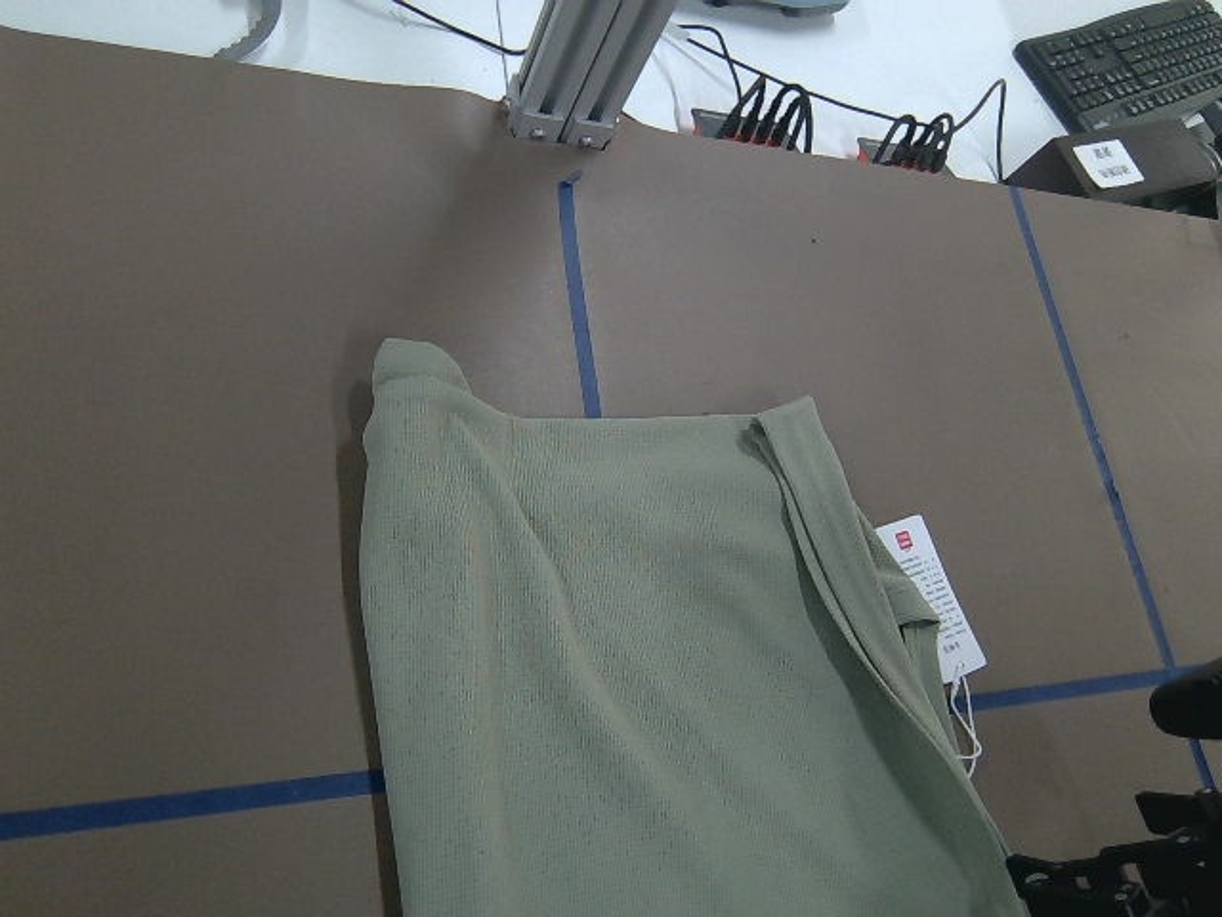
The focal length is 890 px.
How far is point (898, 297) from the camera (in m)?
0.640
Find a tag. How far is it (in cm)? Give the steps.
Position in the image: (909, 543)
Edges: (899, 522), (965, 672)
Apparent span = √((965 − 899)² + (672 − 522)²) = 164 px
Physical span ≈ 9.9 cm
Depth = focal length × physical span / apparent span = 890 × 9.9 / 164 = 53.7 cm
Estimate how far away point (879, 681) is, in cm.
50.1
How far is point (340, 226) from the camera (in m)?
0.498
